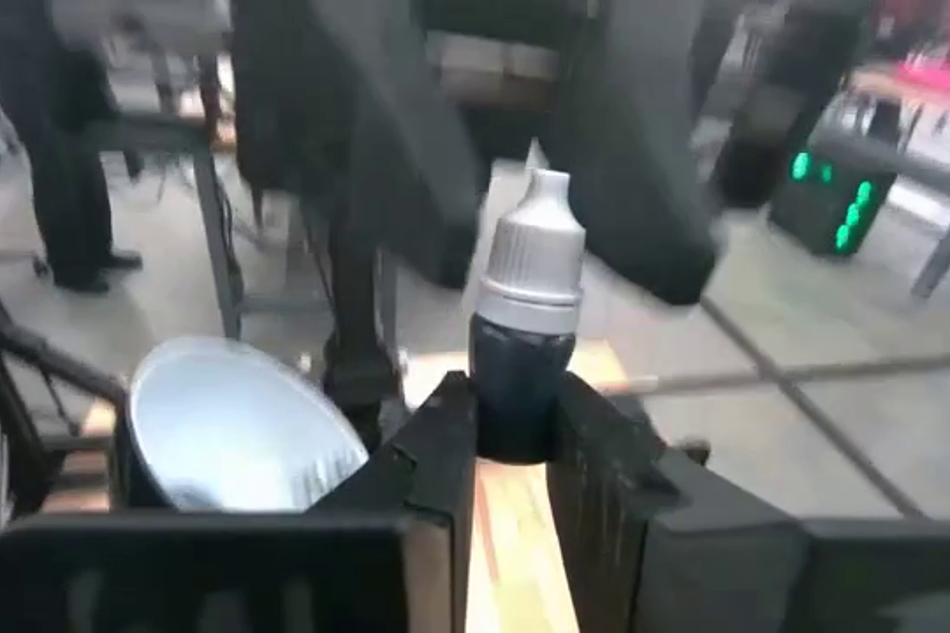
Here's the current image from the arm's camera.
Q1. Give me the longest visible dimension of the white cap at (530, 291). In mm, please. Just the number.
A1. 27

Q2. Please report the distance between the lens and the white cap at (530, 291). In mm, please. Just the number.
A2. 91

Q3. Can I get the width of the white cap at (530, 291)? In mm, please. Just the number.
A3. 15

